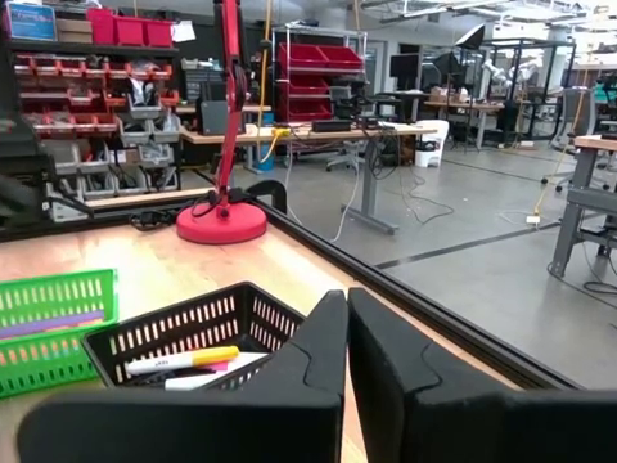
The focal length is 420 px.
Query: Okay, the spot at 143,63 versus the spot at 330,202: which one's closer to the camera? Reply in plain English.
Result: Of the spot at 143,63 and the spot at 330,202, nearest the camera position is the spot at 143,63.
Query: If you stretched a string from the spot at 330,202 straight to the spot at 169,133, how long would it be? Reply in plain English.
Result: The vector from the spot at 330,202 to the spot at 169,133 has a length of 5.5ft.
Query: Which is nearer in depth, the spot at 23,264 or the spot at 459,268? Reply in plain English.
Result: For the spot at 23,264 versus the spot at 459,268, closer to the camera is the spot at 23,264.
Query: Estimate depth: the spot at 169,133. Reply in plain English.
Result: Looking through the camera, the spot at 169,133 is about 7.7ft away.
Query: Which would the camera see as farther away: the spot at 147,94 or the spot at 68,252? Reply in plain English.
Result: Between the spot at 147,94 and the spot at 68,252, the greater distance from the camera belongs to the spot at 147,94.
